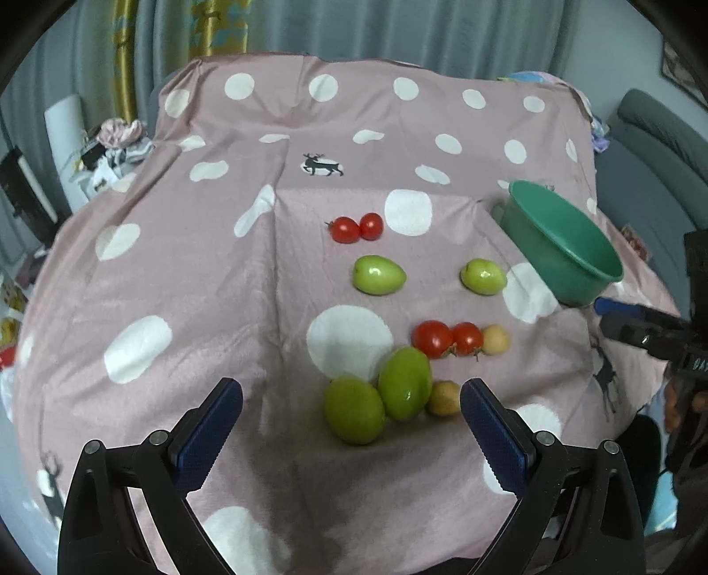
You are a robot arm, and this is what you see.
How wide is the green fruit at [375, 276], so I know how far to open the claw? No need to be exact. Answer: Something like 4 centimetres.
